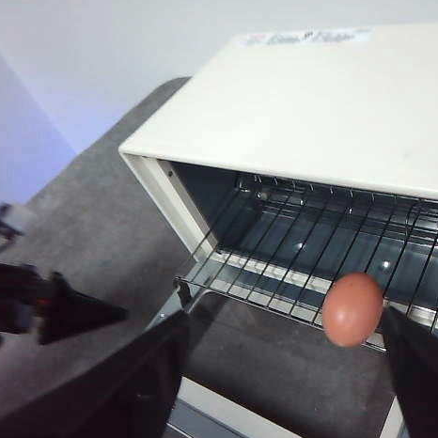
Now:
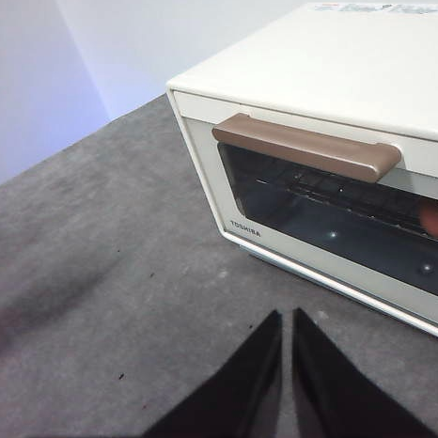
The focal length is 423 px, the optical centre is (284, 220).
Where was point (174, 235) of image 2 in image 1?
[154, 269]
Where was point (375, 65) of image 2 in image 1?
[303, 109]
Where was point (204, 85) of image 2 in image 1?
[153, 147]
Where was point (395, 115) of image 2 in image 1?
[322, 165]
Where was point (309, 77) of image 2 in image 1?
[247, 129]
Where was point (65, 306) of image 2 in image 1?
[66, 358]
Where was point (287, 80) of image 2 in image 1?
[227, 134]
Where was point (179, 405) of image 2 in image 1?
on the gripper
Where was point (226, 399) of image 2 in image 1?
on the gripper
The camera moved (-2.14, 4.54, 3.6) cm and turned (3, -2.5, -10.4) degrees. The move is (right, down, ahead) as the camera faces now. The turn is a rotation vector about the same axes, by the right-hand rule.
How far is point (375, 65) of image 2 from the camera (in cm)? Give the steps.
Match in image 1: (303, 109)
Lens distortion: small
Corrected for the turn = (303, 109) rotated by (-3, 2.5, 10.4) degrees = (339, 139)
Shift in y = 139 - 65 = 74 px
Pixels from centre = 139 - 220 = -81 px
Depth = (focal length · move down - pixels from centre · move ahead) / shift = (423 · 4.54 - (-81) · 3.6) / 74 = (1920.42 - (-291.6)) / 74 = 2212.02 / 74 = 29.9 cm
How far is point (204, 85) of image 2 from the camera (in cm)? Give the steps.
Match in image 1: (153, 147)
Lens distortion: small
Corrected for the turn = (153, 147) rotated by (-3, 2.5, 10.4) degrees = (187, 150)
Shift in y = 150 - 85 = 65 px
Pixels from centre = 150 - 220 = -70 px
Depth = (focal length · move down - pixels from centre · move ahead) / shift = (423 · 4.54 - (-70) · 3.6) / 65 = (1920.42 - (-252)) / 65 = 2172.42 / 65 = 33.4 cm
